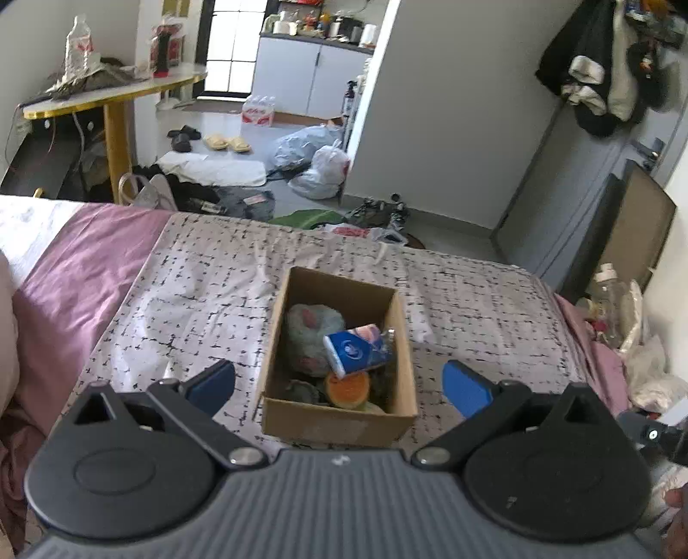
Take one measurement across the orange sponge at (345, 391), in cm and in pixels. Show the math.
Actual span: about 5.0 cm
Edge pixels: (325, 391), (369, 391)
Span in the image = 369 - 325 = 44 px
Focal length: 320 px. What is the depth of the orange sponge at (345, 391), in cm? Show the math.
Depth = focal length * actual span / span in the image = 320 * 5.0 / 44 = 36.4 cm
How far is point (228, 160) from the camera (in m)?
1.725
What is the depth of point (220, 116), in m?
2.279
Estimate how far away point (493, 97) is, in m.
1.187
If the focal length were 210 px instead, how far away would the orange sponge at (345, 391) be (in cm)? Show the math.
Depth = focal length * actual span / span in the image = 210 * 5.0 / 44 = 23.9 cm
